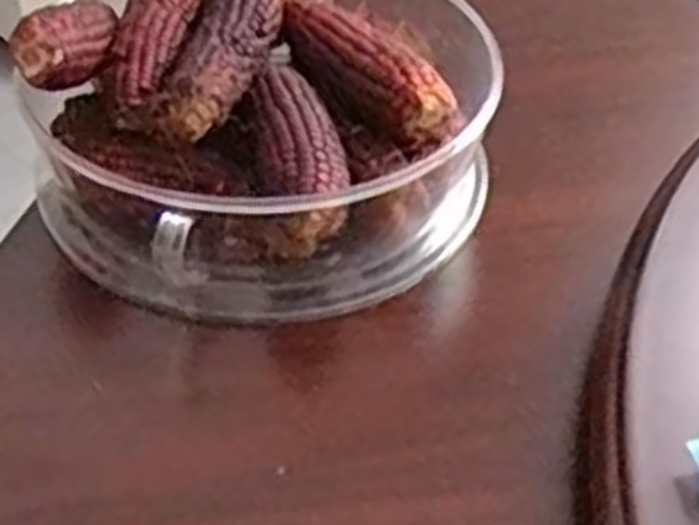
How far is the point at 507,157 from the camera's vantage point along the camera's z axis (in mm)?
612

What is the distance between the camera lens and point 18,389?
0.489 m

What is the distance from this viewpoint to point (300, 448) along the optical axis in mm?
479

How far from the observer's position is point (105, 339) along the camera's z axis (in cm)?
51.7

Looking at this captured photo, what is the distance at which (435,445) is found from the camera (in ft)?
1.581

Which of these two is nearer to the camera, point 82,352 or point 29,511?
point 29,511

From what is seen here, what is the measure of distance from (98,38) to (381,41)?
0.466 feet

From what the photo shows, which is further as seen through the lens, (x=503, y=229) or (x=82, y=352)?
(x=503, y=229)

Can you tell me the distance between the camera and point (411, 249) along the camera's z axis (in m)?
0.554

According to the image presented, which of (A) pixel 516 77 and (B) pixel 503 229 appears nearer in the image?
(B) pixel 503 229

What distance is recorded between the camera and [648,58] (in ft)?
2.281

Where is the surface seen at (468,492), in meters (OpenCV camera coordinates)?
(0.049, 0.095, 0.463)

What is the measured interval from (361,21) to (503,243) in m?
0.138

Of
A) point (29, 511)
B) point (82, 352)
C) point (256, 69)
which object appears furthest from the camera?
point (256, 69)

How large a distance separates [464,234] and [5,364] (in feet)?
0.777

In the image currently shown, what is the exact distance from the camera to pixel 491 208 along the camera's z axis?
0.586 metres

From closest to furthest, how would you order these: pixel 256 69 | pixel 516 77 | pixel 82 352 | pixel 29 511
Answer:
pixel 29 511 → pixel 82 352 → pixel 256 69 → pixel 516 77

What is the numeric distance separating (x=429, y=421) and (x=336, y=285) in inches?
3.41

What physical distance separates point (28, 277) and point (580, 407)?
274 millimetres

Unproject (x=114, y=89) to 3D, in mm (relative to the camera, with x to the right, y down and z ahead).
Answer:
(-119, -87, 548)

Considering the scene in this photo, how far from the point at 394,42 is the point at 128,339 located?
7.65 inches

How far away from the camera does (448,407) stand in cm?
49.9

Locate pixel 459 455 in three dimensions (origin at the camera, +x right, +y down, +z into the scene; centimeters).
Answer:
(4.7, 8.3, 47.9)
